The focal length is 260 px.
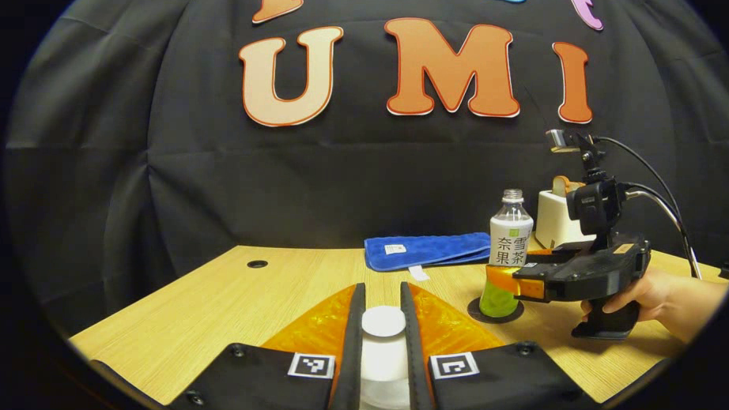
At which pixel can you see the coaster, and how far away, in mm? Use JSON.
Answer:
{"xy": [477, 312], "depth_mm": 355}

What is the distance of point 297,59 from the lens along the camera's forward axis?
0.581 metres

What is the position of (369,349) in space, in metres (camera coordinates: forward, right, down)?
(0.098, 0.001, 0.075)

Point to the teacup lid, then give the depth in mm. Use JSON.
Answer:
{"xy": [382, 355], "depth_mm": 93}

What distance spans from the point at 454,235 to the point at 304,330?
0.648m

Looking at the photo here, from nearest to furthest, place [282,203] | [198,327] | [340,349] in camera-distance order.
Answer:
[340,349]
[198,327]
[282,203]

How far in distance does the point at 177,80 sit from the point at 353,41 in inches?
23.07

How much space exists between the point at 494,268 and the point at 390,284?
10.12 inches

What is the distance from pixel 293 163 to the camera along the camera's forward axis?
0.674m

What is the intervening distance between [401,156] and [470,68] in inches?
13.07

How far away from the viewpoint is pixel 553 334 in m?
0.242

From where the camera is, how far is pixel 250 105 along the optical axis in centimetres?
62.9

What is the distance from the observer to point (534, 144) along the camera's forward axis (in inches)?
22.37

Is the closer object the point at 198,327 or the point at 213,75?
the point at 198,327

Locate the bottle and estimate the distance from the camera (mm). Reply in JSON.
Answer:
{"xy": [509, 237], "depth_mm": 285}

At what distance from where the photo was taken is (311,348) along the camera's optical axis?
3.54 inches

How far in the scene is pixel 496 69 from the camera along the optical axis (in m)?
0.514

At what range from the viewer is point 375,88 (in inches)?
22.98

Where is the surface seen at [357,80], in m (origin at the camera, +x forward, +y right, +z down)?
(0.582, -0.021, -0.365)

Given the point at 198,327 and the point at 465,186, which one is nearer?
the point at 198,327
